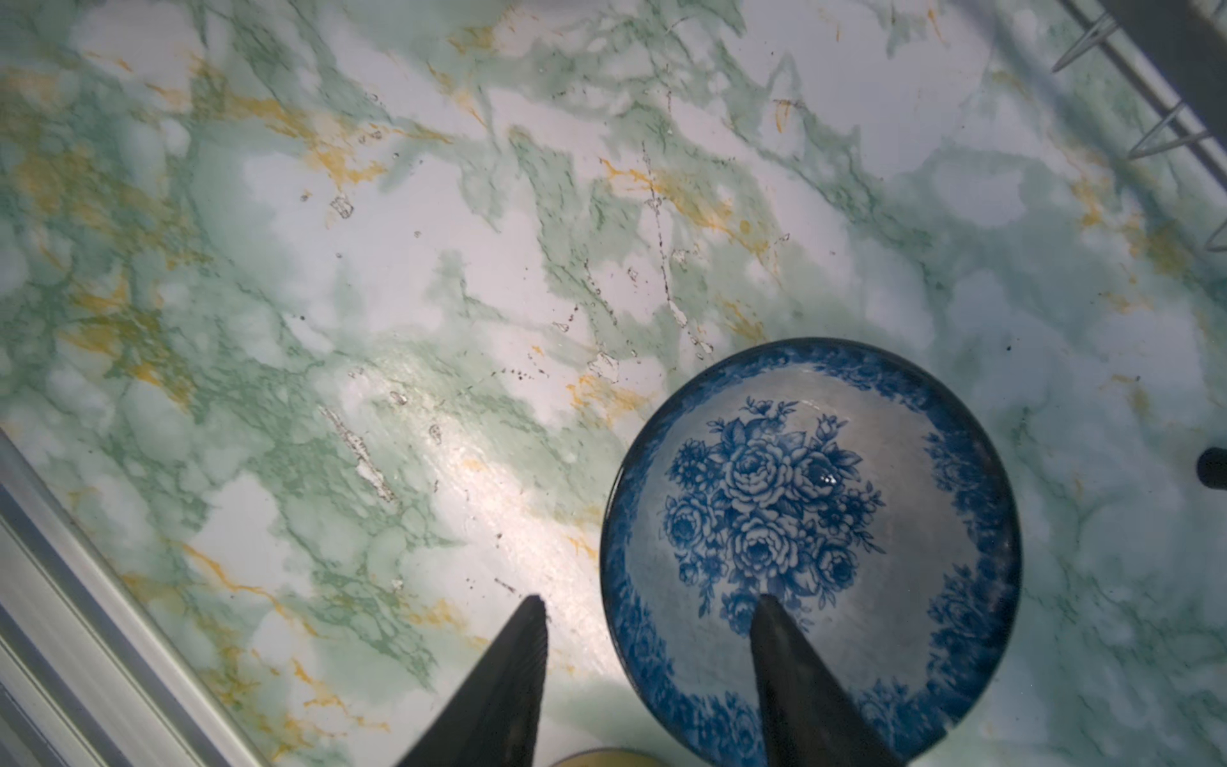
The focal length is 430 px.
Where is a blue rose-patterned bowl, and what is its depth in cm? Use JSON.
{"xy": [811, 480], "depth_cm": 16.6}
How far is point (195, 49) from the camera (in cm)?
16.9
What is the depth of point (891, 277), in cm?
18.1
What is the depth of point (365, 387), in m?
0.173
